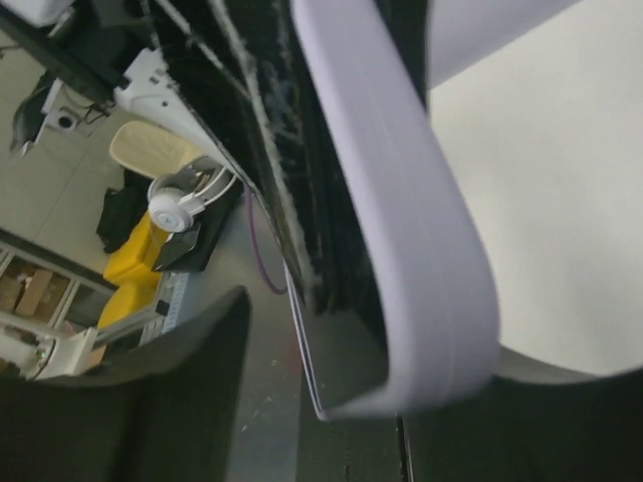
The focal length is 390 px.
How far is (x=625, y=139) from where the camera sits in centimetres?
38.3

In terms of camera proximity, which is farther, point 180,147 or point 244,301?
point 180,147

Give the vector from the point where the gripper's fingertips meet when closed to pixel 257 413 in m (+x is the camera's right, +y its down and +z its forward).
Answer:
(-0.082, 0.196, 0.350)

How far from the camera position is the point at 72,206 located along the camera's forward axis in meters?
2.483

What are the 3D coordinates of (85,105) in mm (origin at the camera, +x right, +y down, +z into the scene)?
(-440, -261, 721)

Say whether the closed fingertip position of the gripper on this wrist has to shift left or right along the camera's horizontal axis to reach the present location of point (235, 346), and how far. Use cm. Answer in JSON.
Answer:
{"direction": "left", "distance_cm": 2.6}

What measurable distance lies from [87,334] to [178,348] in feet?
3.183

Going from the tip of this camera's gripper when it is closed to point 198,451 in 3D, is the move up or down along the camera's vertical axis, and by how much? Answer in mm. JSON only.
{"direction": "down", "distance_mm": 29}

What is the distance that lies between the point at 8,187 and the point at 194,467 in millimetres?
2836

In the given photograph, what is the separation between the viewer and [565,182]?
1.310 feet

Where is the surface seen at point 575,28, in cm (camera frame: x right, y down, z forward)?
(32.3, -27.9, 49.7)

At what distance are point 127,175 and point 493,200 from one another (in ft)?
9.108

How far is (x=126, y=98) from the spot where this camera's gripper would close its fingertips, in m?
0.328

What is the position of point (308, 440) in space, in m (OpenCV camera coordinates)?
(-0.015, 0.213, 0.429)

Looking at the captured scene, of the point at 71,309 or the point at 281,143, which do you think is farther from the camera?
the point at 71,309

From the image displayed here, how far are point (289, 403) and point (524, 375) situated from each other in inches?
17.66

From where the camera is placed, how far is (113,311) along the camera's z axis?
2.299m

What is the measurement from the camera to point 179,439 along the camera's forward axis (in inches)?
2.99

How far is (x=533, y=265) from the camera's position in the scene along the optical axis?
14.82 inches

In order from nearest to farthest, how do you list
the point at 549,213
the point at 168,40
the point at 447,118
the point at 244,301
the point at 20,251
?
the point at 168,40 → the point at 244,301 → the point at 549,213 → the point at 447,118 → the point at 20,251

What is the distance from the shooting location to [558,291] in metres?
0.350

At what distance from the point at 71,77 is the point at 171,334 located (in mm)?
353

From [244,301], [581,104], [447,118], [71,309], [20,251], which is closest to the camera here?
[244,301]

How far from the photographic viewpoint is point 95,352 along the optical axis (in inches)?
35.90

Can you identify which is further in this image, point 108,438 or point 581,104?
point 581,104

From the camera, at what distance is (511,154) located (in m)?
0.460
